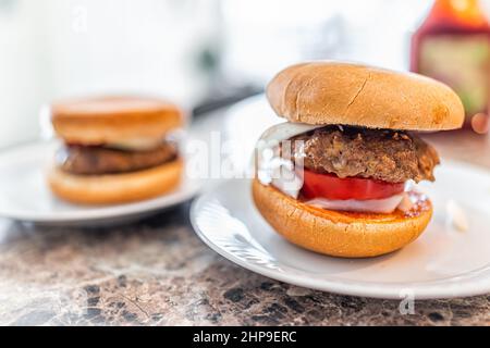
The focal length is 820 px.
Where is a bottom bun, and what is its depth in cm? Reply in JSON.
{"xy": [340, 225], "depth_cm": 44.2}
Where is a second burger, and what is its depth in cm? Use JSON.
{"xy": [115, 149], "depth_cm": 57.5}
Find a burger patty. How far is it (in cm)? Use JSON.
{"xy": [366, 153], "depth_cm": 44.5}
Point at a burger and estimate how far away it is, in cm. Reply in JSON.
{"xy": [351, 156], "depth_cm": 44.4}
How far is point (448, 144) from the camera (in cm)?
72.3
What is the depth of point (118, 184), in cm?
56.0
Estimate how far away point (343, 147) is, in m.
0.445
